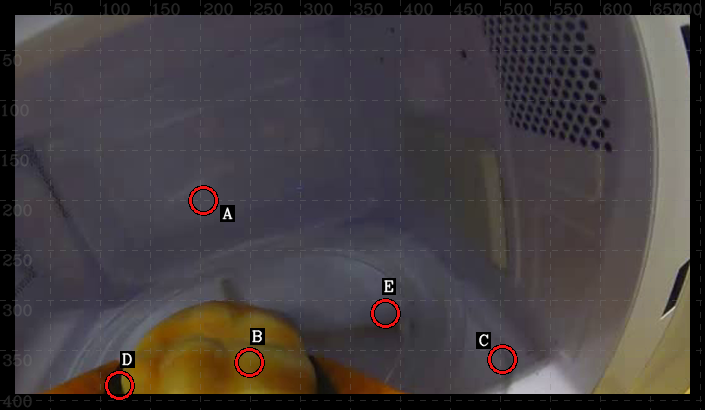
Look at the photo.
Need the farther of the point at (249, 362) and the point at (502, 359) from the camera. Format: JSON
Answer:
{"estimate": "point at (502, 359)"}
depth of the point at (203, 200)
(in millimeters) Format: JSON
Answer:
{"estimate_mm": 256}
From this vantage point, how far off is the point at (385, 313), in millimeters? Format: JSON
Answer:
{"estimate_mm": 191}
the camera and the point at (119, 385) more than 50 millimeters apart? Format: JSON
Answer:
{"estimate": true}
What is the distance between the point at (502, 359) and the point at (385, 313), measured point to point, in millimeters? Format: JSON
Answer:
{"estimate_mm": 65}
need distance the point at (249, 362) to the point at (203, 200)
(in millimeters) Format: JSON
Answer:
{"estimate_mm": 171}
